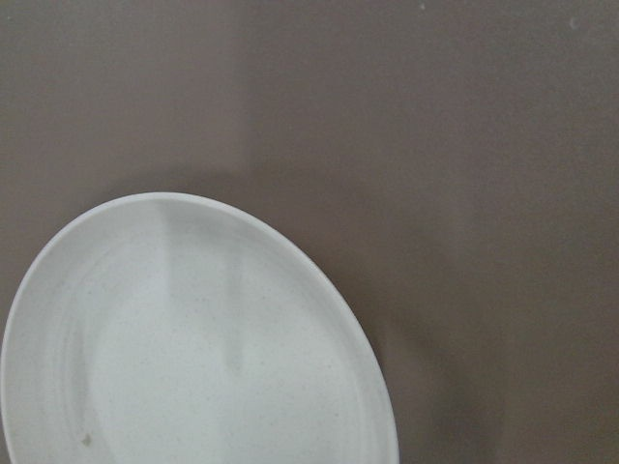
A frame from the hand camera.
Of the spot at (130, 112) and the spot at (411, 99), the one nearer the lens is the spot at (411, 99).
The straight-line distance between the spot at (130, 112) and the spot at (589, 196) is 0.206 metres.
The vector from the spot at (529, 273) to the spot at (169, 226) has a length of 0.149 metres.
Looking through the camera, the spot at (390, 46) is about 0.178 metres away.
